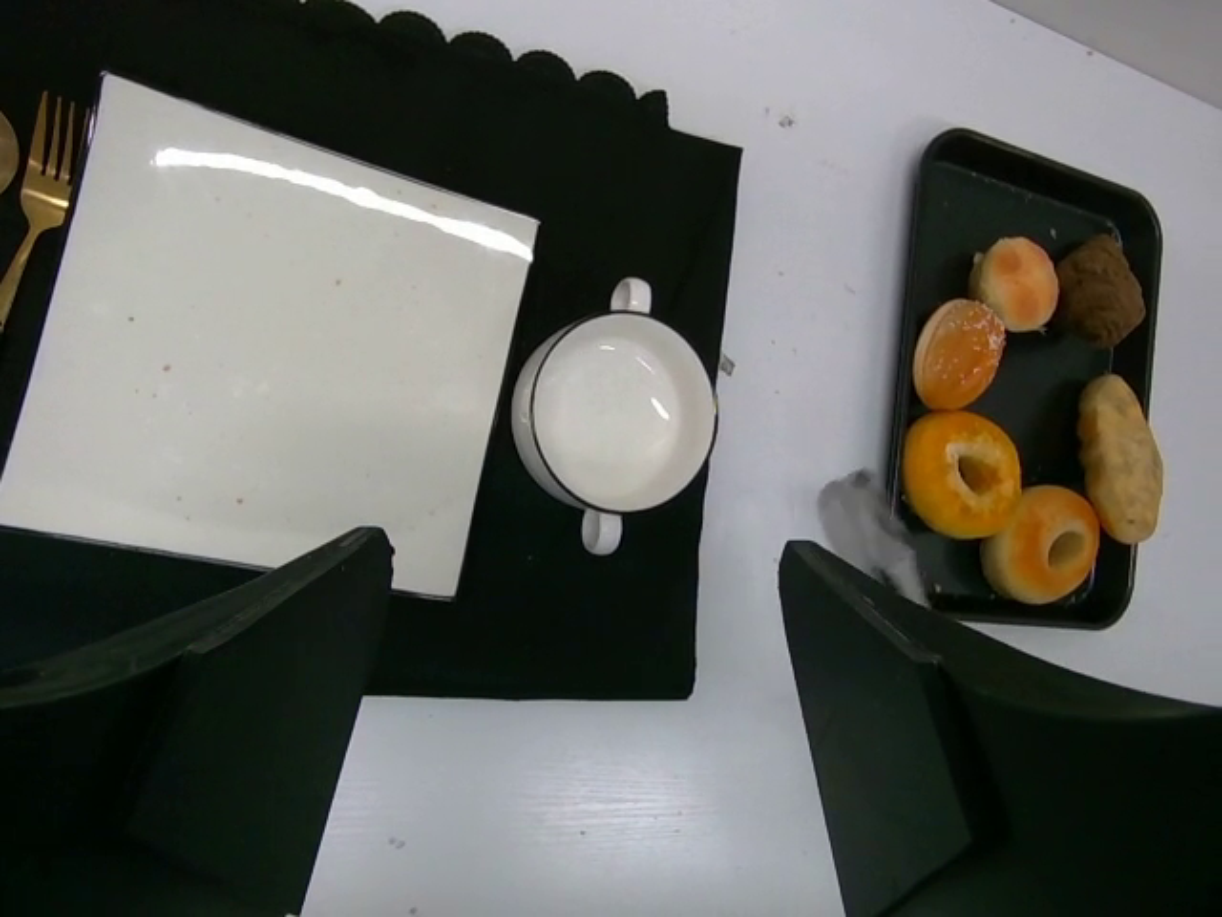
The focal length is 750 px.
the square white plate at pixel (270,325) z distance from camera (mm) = 374
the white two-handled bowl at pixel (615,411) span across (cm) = 11.1
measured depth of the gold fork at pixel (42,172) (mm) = 342
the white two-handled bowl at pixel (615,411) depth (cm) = 42.7
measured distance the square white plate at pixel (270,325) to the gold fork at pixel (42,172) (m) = 0.116
